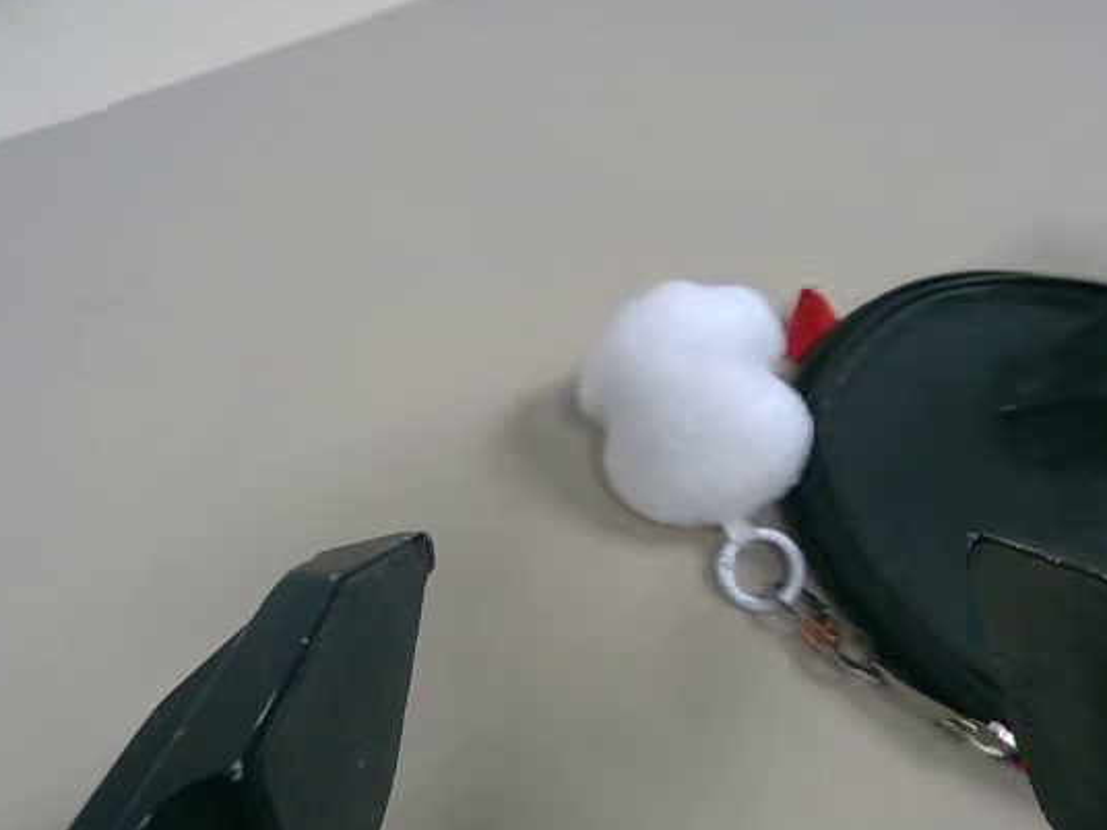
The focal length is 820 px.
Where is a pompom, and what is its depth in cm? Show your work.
Pixel: (694, 403)
Opposite edges: (656, 287), (728, 522)
Size in the image = sqrt((728 - 656)^2 + (522 - 287)^2) = 246 px
True size: about 6.2 cm
Depth = focal length * true size / size in the image = 820 * 6.2 / 246 = 20.7 cm
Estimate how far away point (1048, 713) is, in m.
0.085
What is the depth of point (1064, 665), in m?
0.083
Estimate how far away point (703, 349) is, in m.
0.196
